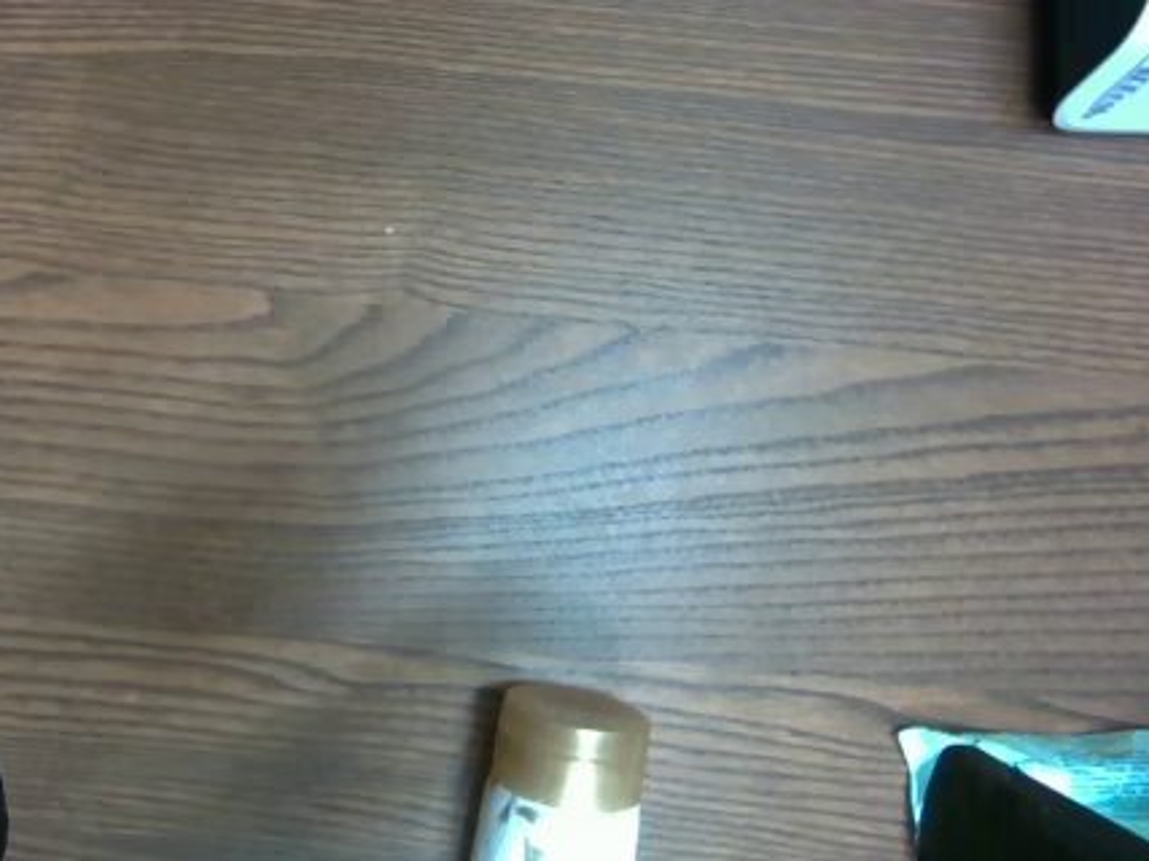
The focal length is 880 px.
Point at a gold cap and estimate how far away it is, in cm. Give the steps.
Position in the image: (569, 735)
Edges: (496, 735), (645, 760)
Apparent size = sqrt((645 - 496)**2 + (760 - 735)**2) = 151 px
Physical size ~ 4.6 cm
Depth = focal length * physical size / apparent size = 880 * 4.6 / 151 = 26.8 cm
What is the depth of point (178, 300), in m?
0.310
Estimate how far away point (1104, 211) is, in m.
0.324
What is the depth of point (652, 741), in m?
0.307
